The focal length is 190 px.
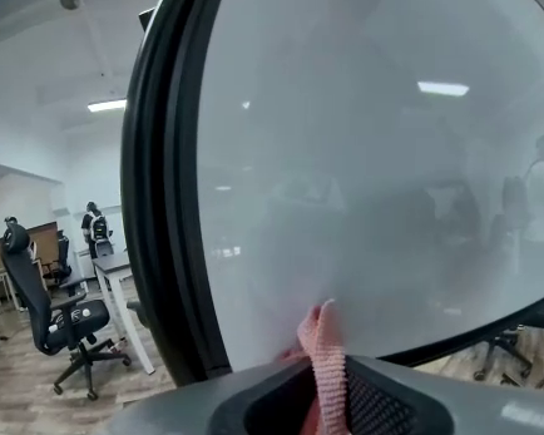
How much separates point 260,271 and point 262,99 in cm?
12.1

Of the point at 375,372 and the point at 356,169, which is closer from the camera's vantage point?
the point at 375,372

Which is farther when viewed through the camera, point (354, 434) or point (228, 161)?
point (228, 161)

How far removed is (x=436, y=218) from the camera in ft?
0.375

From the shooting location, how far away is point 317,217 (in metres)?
0.125

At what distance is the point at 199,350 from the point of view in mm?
129

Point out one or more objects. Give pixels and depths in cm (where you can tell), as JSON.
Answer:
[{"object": "office chair", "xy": [70, 317]}, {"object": "cloth", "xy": [324, 367], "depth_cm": 7.7}]

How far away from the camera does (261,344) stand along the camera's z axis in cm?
12.1

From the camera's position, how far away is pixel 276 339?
0.119 m

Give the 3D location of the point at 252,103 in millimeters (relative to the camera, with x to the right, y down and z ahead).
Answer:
(-16, -81, 134)

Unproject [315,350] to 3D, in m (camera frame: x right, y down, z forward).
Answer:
(0.021, 0.072, 0.085)

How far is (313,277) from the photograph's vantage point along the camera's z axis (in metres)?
0.122

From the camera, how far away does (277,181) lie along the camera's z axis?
129 mm

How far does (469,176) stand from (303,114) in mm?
150

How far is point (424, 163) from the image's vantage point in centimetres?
12.0

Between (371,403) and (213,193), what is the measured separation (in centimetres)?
14.9

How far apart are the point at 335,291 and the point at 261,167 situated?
0.099 m

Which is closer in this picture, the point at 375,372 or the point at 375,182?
the point at 375,372
